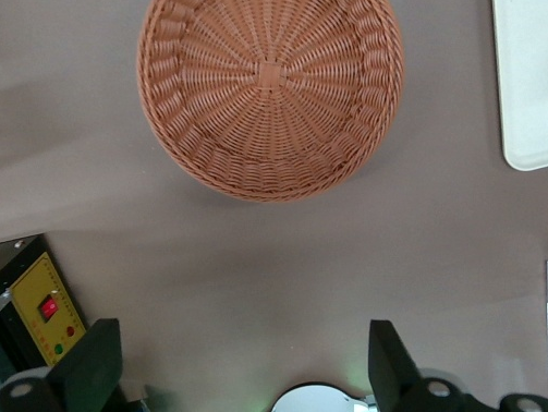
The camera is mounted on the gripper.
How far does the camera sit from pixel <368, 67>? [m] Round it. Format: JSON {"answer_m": 0.48}
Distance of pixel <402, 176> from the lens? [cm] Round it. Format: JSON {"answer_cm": 56}
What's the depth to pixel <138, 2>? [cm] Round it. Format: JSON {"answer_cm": 48}
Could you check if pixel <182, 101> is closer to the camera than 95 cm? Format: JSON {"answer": true}
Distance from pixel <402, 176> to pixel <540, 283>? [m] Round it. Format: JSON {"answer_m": 0.29}
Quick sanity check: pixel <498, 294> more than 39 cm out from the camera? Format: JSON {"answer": true}
